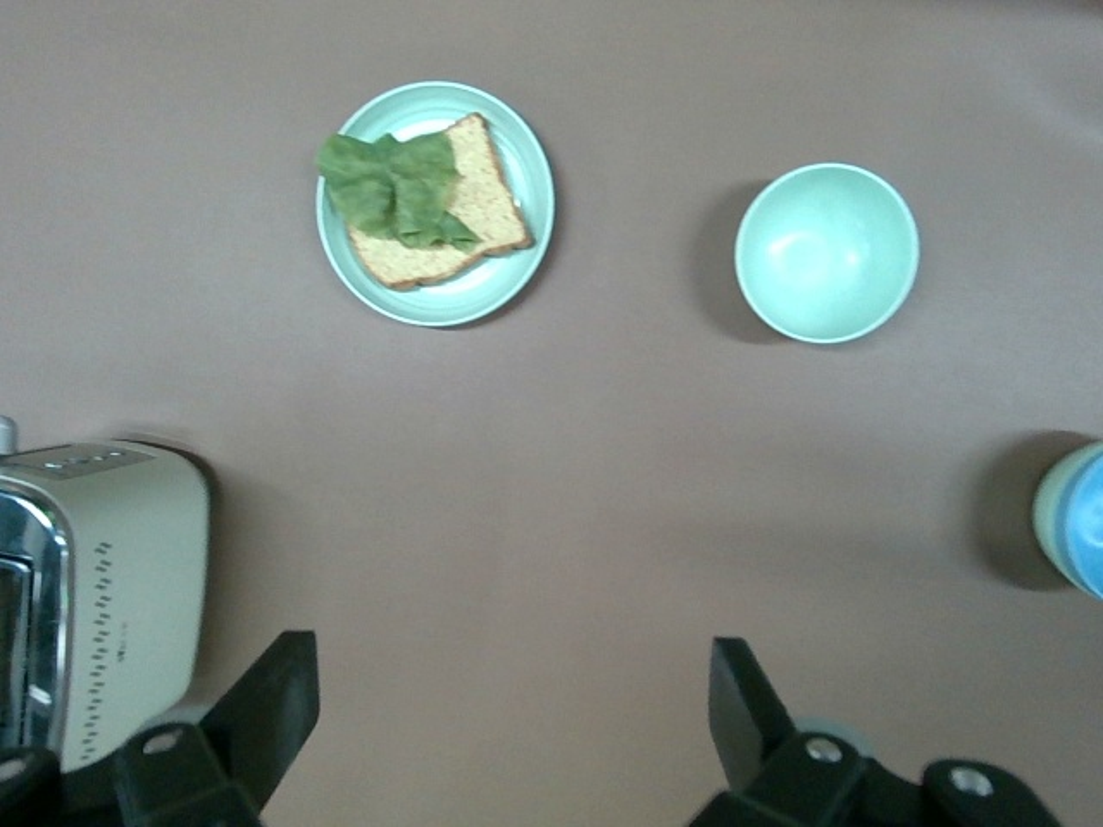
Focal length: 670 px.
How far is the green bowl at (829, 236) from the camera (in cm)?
49.7
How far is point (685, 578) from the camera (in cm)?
58.7
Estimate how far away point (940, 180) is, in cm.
54.3
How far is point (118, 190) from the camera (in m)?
0.594
